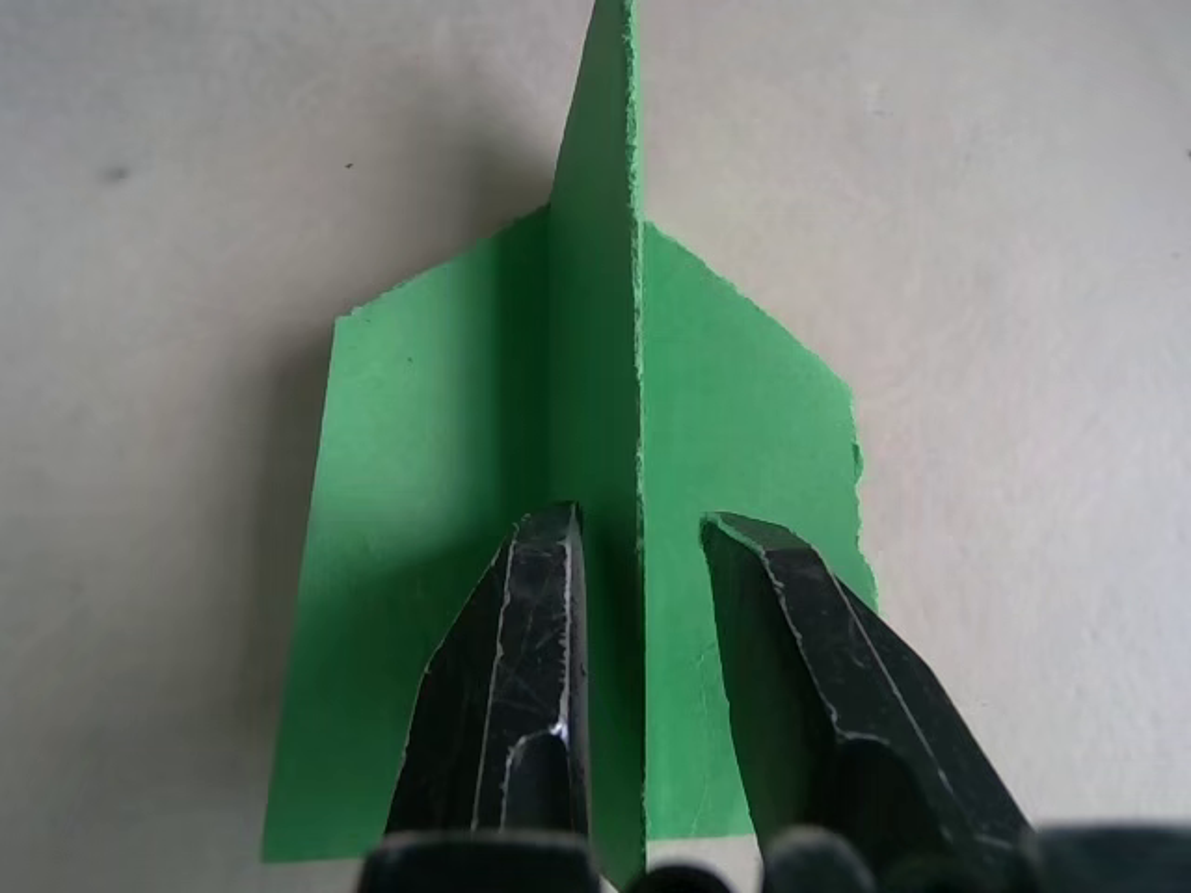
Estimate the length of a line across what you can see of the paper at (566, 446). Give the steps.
Physical span ≈ 9.5 cm
Edge pixels: (324, 412), (852, 487)
Span in the image = √((852 − 324)² + (487 − 412)²) = 533 px
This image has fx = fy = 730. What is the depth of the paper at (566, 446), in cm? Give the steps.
Depth = focal length × physical span ÷ span in the image = 730 × 9.5 ÷ 533 = 13.0 cm
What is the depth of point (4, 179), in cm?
13.6
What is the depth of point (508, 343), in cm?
13.0
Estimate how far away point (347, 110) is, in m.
0.150
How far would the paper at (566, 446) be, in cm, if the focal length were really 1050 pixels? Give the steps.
Depth = focal length × physical span ÷ span in the image = 1050 × 9.5 ÷ 533 = 18.7 cm
